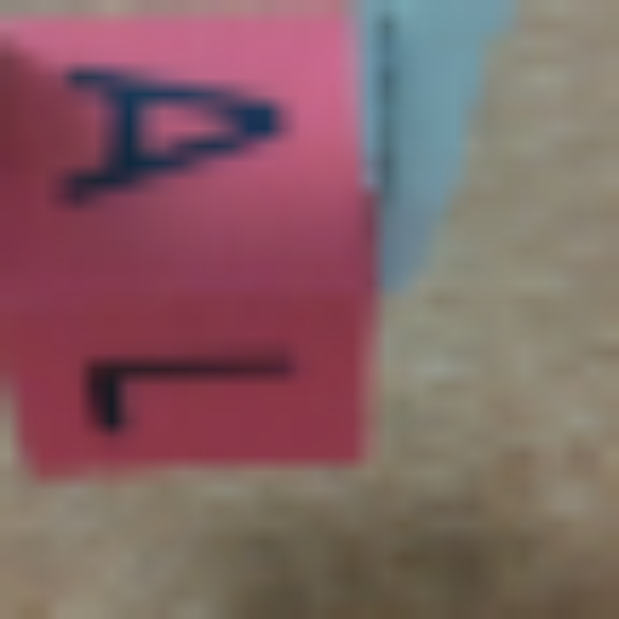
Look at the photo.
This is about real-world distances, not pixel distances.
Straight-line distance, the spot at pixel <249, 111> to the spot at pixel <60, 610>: 9 cm.
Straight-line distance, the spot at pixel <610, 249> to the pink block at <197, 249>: 10 cm.
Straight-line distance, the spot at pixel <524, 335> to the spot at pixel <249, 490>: 4 cm.
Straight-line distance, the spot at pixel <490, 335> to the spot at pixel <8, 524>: 7 cm.
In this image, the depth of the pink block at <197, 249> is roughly 17 cm.
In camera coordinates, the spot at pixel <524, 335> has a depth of 25 cm.
